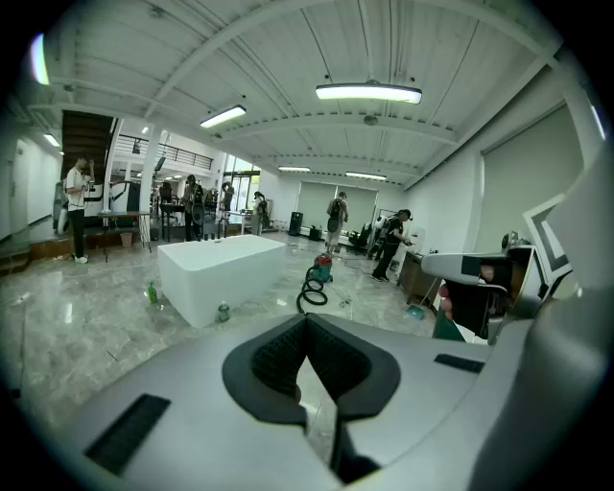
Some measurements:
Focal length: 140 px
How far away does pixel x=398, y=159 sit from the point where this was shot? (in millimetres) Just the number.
3199
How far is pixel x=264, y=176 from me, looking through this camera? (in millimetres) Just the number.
5833
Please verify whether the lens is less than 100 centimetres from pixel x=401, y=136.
no
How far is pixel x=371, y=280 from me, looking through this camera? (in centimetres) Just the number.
291.3
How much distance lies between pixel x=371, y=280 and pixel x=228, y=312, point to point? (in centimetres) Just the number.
273.4
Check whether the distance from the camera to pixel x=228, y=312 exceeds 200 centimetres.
no
